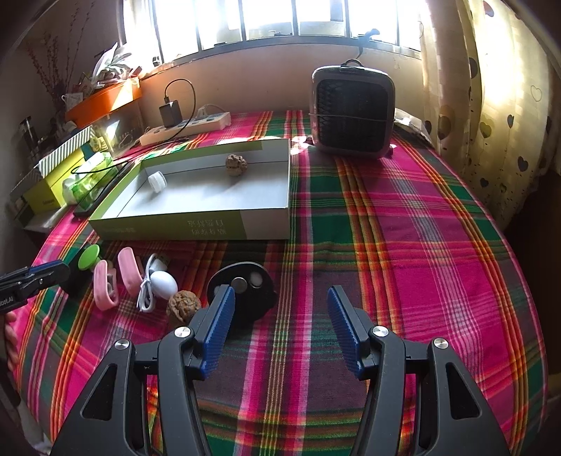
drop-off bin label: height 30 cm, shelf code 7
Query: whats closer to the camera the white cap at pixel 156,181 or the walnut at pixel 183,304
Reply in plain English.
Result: The walnut sits closer.
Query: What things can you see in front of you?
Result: Shallow box, black device, walnut-like objects, pink items, green round item, white cord, plaid tablecloth, curtain
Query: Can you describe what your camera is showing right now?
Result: I see a table with a colourful plaid cloth near a window, holding a shallow box, a black device and a group of small objects, with my blue-tipped gripper fingers in front.
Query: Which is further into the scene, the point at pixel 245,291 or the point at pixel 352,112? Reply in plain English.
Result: The point at pixel 352,112 is further.
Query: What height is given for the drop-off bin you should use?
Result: The height given for the drop-off bin is 30 cm.
